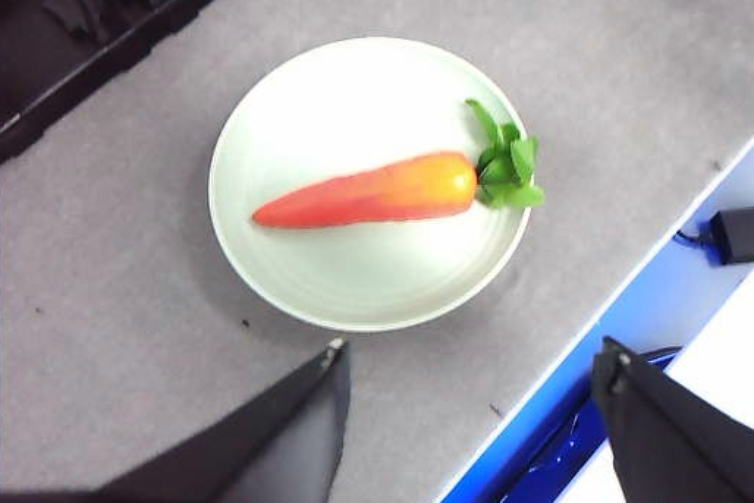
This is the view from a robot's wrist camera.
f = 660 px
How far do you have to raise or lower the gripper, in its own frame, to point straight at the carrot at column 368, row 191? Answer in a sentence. The up/down offset of the carrot at column 368, row 191 from the tool axis, in gripper coordinates, is 0.050 metres down.
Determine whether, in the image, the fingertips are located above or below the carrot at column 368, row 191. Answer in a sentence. In the image, the fingertips are below the carrot at column 368, row 191.
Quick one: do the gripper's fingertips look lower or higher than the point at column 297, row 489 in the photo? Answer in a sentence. In the photo, the gripper's fingertips appear higher than the point at column 297, row 489.
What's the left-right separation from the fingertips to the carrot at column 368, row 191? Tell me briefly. Something like 0.065 metres to the left.
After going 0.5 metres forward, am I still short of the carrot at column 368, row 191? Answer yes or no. no
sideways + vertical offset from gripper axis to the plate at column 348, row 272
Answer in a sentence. To line the gripper up with the plate at column 348, row 272 in its own frame, it should move 0.080 metres to the left and 0.101 metres down.
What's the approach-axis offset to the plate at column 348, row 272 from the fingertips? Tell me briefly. Roughly 0.275 metres ahead of the tips.
